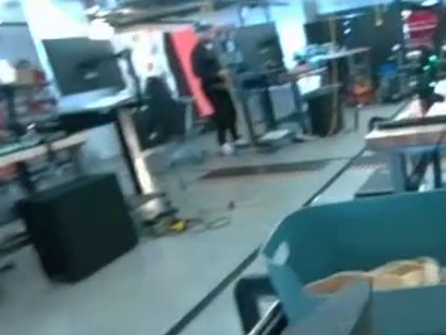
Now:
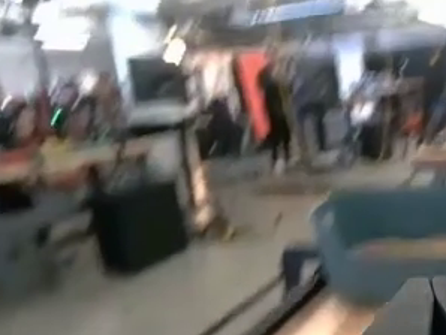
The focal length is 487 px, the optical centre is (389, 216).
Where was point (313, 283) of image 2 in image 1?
[274, 322]
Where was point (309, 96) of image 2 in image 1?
[250, 71]
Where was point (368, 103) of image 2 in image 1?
[314, 75]
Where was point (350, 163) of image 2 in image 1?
[301, 138]
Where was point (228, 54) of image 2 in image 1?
[158, 31]
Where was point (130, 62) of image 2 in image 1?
[49, 44]
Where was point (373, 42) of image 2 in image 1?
[314, 10]
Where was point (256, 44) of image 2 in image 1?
[188, 18]
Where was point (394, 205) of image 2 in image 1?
[354, 224]
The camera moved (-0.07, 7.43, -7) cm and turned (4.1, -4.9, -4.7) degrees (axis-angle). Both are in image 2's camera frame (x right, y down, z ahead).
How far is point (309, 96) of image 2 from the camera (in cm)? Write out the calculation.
In image 1: (250, 71)
Lens distortion: small
Corrected for the turn = (250, 71) rotated by (-4.1, 4.9, 4.7) degrees = (307, 102)
Disparity in y = 102 − 96 = 6 px, too small to triangulate
Depth by eye ≈ 529.2 cm
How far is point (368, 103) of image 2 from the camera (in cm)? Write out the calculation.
In image 1: (314, 75)
Lens distortion: small
Corrected for the turn = (314, 75) rotated by (-4.1, 4.9, 4.7) degrees = (367, 109)
Disparity in y = 109 − 103 = 6 px, too small to triangulate
Depth by eye ≈ 525.4 cm
